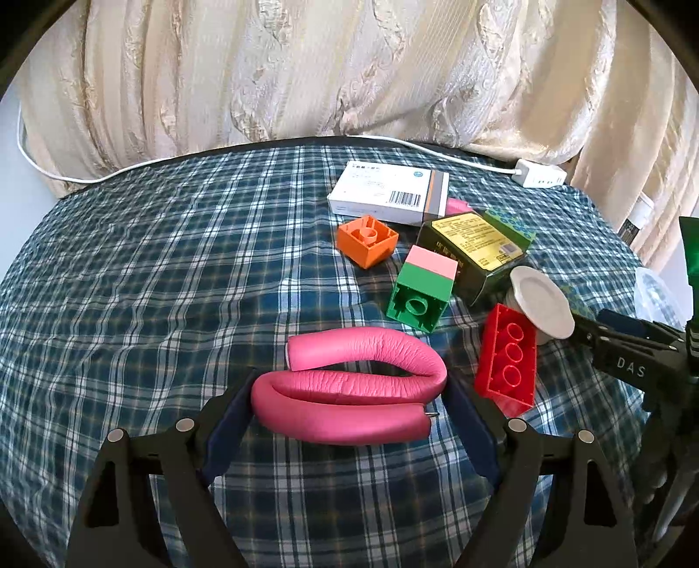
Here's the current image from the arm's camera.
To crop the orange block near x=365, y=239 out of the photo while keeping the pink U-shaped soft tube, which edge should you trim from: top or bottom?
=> top
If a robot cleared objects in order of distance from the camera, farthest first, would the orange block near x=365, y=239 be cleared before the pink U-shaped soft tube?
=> yes
